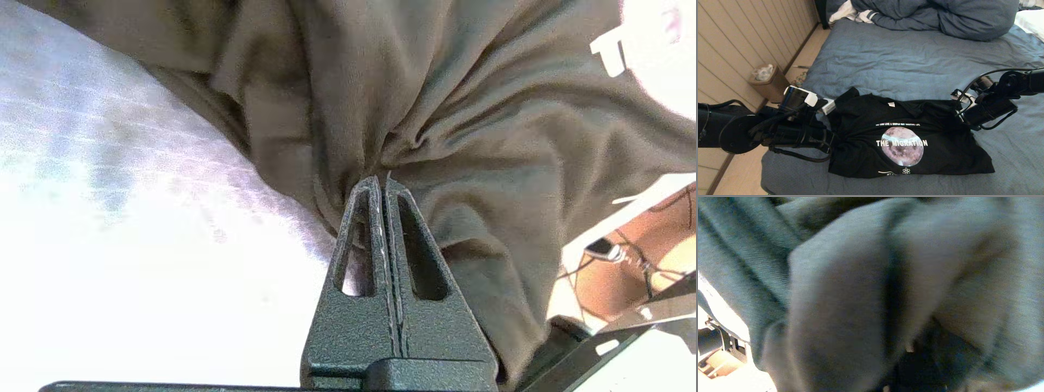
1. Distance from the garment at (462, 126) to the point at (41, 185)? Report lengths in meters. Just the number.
0.157
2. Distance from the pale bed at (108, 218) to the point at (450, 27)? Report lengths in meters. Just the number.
0.149
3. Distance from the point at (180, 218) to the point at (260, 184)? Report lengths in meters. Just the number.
0.033
